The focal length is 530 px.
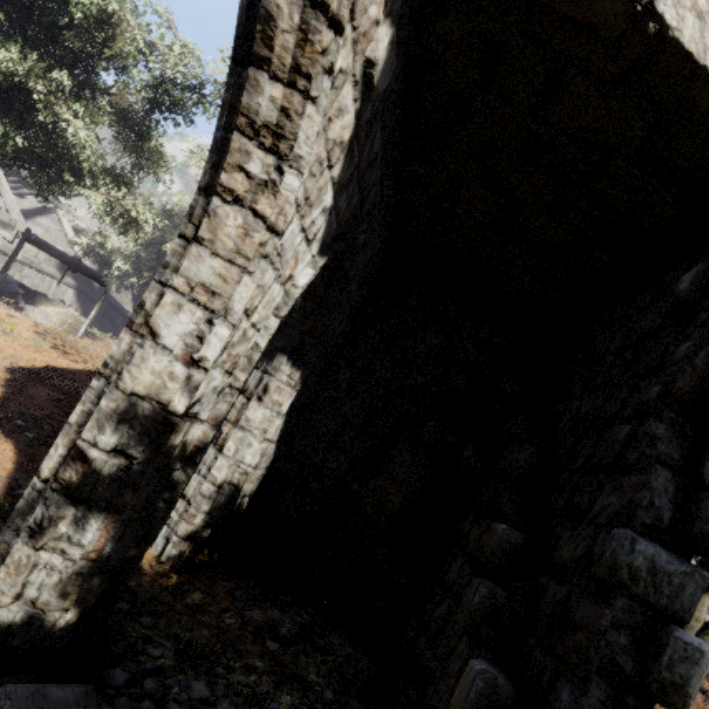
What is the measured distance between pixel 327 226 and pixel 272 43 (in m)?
1.83

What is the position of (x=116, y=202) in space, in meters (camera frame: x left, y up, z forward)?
(4.99, 3.10, 11.72)

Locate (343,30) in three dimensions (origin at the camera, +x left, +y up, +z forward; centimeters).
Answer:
(5, 168, 301)

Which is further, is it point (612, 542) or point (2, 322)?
point (2, 322)

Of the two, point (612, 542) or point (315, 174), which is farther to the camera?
point (315, 174)

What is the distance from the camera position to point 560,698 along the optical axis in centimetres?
263

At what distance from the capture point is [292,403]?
686cm

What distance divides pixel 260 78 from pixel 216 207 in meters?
0.72

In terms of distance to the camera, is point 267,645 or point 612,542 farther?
point 267,645

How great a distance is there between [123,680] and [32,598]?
1270 mm

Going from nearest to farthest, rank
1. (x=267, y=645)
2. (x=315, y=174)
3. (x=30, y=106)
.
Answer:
(x=315, y=174) → (x=267, y=645) → (x=30, y=106)

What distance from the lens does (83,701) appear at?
10.6 ft

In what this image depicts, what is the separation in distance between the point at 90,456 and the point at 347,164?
2.86m

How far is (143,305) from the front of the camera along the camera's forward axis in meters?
3.37

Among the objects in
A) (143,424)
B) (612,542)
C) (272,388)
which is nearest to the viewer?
(612,542)

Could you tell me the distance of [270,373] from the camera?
607 cm

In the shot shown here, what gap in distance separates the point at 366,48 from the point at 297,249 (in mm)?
1385

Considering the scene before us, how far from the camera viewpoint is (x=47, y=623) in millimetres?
3063

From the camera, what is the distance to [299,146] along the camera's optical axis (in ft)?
10.7

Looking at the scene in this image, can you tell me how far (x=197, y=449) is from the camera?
4.12 meters

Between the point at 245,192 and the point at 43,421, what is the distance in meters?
5.81

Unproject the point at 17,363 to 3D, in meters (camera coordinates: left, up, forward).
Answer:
(5.51, -0.20, 8.84)

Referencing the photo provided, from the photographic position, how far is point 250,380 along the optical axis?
620 cm
